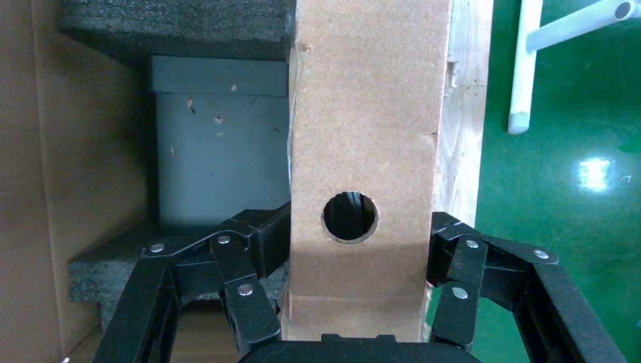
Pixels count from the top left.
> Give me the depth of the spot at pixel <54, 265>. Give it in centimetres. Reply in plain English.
I'd estimate 29.7 cm.
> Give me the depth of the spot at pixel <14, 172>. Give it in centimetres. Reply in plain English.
I'd estimate 25.5 cm.
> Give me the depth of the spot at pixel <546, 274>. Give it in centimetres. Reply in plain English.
I'd estimate 9.5 cm.
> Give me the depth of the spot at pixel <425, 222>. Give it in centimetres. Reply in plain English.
I'd estimate 11.7 cm.
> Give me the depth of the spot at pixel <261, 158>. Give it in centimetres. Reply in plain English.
I'd estimate 40.8 cm.
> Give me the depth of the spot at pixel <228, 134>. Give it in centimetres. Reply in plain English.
I'd estimate 39.8 cm.
